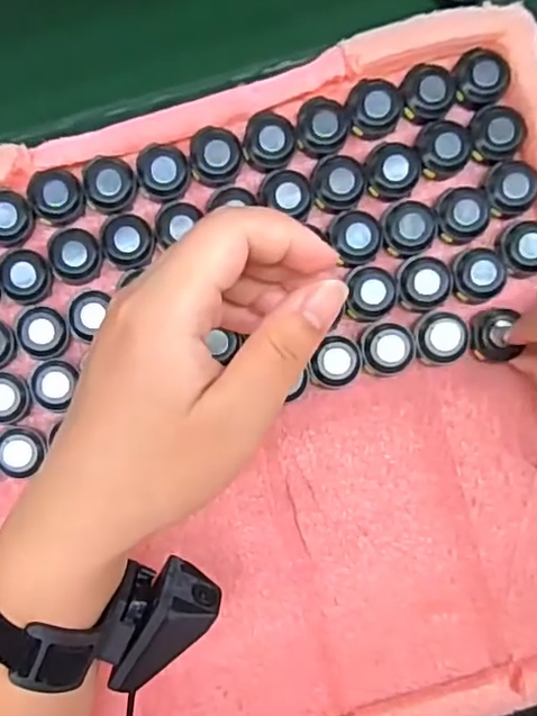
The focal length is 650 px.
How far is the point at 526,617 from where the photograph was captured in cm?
37.5

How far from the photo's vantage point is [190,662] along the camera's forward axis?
34.9 centimetres

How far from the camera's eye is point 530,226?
39.8cm

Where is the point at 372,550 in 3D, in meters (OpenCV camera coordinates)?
(0.058, 0.112, 0.370)

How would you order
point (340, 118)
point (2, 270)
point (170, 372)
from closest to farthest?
point (170, 372) < point (2, 270) < point (340, 118)

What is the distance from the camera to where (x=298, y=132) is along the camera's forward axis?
386 millimetres

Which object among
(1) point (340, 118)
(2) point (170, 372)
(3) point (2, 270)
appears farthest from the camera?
(1) point (340, 118)

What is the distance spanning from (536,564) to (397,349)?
149mm

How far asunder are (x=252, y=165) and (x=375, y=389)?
0.14 m

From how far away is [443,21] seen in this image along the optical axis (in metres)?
0.41

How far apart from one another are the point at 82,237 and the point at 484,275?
8.81 inches

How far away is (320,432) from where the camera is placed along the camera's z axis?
377mm

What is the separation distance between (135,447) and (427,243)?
24.7 cm

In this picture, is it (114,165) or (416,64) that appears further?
(416,64)

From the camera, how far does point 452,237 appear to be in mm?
394

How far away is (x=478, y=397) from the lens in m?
0.39

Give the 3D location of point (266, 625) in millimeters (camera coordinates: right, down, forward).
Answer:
(-1, 154, 357)

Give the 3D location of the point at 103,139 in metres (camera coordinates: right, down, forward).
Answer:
(-0.094, -0.119, 0.372)

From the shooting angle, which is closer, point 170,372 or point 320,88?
point 170,372

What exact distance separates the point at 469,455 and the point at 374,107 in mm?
201

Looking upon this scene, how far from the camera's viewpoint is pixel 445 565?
1.232ft

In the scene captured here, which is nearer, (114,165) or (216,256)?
(216,256)

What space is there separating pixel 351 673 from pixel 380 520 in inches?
3.51
